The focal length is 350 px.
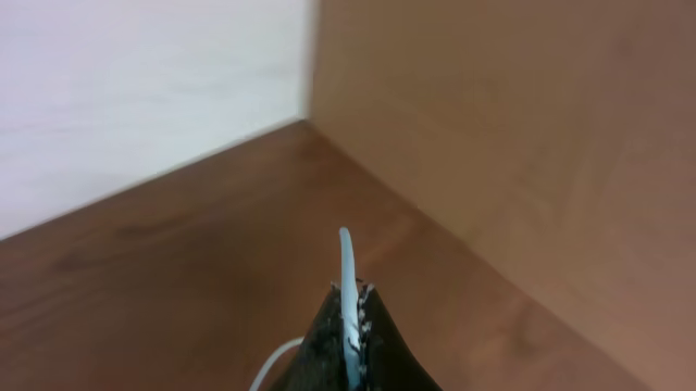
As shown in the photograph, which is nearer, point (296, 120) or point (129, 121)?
point (129, 121)

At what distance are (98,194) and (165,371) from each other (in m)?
0.28

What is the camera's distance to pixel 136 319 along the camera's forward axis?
0.41 m

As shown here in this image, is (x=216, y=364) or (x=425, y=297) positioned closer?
(x=216, y=364)

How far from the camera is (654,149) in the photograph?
355mm

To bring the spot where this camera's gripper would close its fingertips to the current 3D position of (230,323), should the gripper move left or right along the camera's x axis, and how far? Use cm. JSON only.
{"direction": "left", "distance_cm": 14.0}

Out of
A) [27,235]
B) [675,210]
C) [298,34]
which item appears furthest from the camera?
[298,34]

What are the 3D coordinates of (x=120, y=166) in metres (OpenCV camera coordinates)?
(-0.319, -0.039, 0.498)

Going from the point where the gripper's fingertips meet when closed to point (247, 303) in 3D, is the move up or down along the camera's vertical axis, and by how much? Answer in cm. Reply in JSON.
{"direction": "down", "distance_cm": 10.6}

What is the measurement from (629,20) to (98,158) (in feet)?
2.03

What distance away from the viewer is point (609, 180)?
395mm

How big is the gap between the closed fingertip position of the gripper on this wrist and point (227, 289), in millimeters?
404

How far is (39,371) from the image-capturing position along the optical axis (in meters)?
0.36

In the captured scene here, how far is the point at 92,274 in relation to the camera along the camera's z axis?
0.44m

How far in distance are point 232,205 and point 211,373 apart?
0.809 ft

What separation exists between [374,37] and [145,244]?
0.44 metres

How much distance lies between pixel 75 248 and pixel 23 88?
0.670 ft

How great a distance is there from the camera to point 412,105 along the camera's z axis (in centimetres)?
53.7

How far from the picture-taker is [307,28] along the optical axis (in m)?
0.60

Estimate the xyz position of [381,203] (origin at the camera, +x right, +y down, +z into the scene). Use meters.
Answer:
(0.064, 0.017, 0.619)

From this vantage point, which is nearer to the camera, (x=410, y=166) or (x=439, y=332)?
(x=439, y=332)

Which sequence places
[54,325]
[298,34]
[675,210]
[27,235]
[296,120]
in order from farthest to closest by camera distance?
1. [296,120]
2. [298,34]
3. [27,235]
4. [54,325]
5. [675,210]

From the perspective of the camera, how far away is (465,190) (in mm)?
536

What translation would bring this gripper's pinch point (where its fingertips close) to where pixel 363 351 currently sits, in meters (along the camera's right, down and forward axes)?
(0.004, -0.005, -0.029)

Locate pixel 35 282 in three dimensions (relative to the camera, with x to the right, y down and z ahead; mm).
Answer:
(-370, 106, 417)

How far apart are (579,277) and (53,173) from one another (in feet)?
2.27

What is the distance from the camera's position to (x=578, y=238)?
0.45 m
